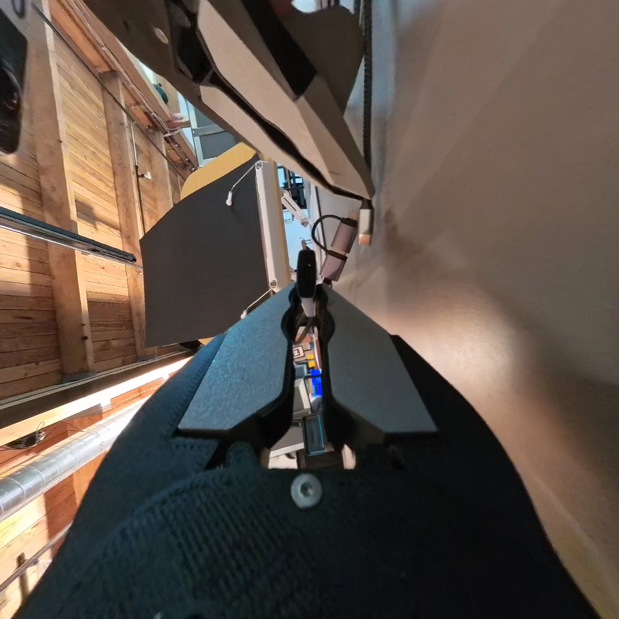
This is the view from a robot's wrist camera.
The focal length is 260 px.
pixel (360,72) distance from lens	16.2 cm
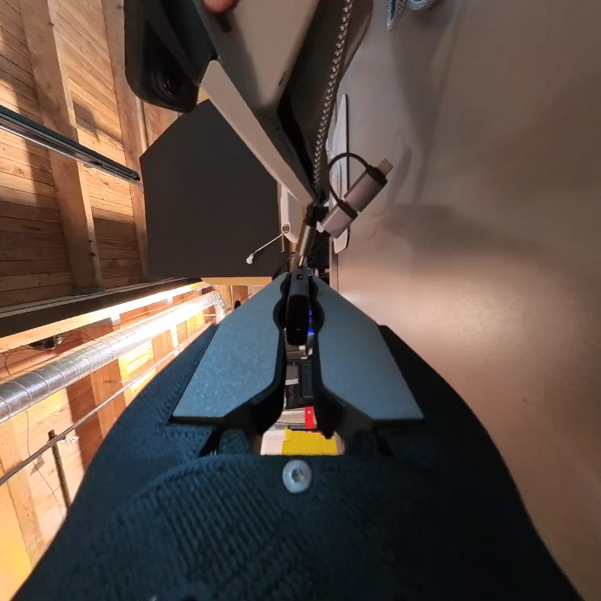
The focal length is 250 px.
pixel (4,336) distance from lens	134.0 cm
